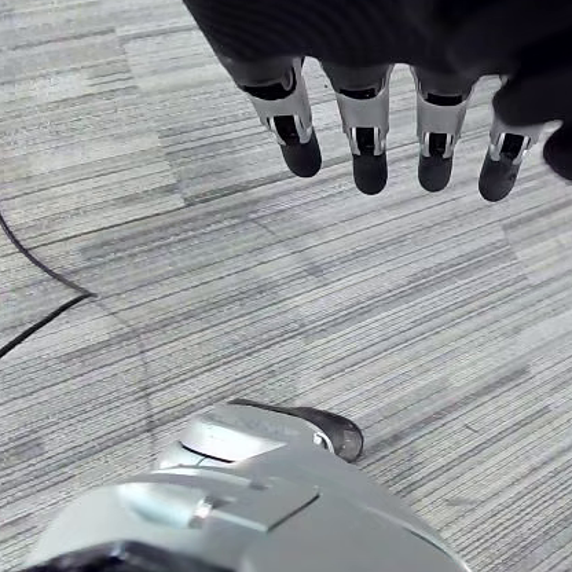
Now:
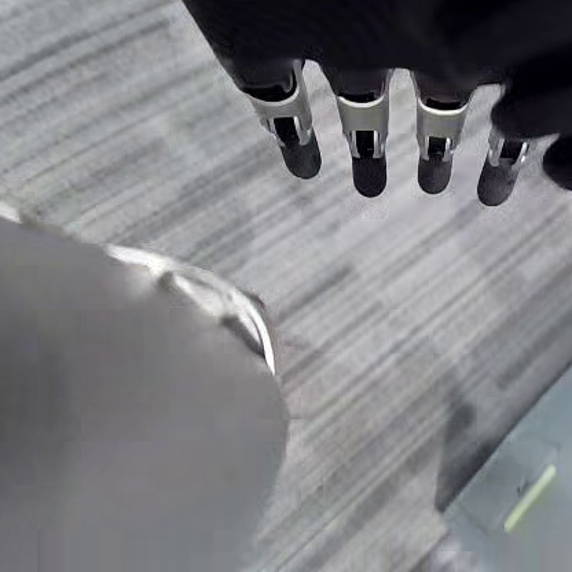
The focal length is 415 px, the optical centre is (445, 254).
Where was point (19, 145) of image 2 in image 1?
[314, 219]
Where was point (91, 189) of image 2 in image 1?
[355, 262]
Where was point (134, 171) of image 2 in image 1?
[386, 254]
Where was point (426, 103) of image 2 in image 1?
on the gripper
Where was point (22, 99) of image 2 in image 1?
[324, 187]
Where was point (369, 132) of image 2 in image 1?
on the gripper
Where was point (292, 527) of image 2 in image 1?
out of view
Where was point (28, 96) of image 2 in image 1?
[329, 186]
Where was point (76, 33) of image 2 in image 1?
hidden
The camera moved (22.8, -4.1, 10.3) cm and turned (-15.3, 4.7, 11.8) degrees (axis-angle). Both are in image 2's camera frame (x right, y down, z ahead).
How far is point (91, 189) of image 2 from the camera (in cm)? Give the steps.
In image 1: (355, 262)
Lens distortion: small
Corrected for the turn = (355, 262) rotated by (15.3, -4.7, -11.8) degrees = (308, 172)
Shift in x = 308 − 91 = 217 px
Pixels from centre = 308 − 445 = -137 px
Depth = (focal length × move right − pixels from centre × move ahead) / shift = (415 × 22.8 − (-137) × 10.3) / 217 = (9462 − (-1411.1)) / 217 = 10873.1 / 217 = 50.1 cm
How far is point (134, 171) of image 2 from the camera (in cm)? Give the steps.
In image 1: (386, 254)
Lens distortion: small
Corrected for the turn = (386, 254) rotated by (15.3, -4.7, -11.8) degrees = (338, 157)
Shift in x = 338 − 134 = 204 px
Pixels from centre = 338 − 445 = -107 px
Depth = (focal length × move right − pixels from centre × move ahead) / shift = (415 × 22.8 − (-107) × 10.3) / 204 = (9462 − (-1102.1)) / 204 = 10564.1 / 204 = 51.8 cm
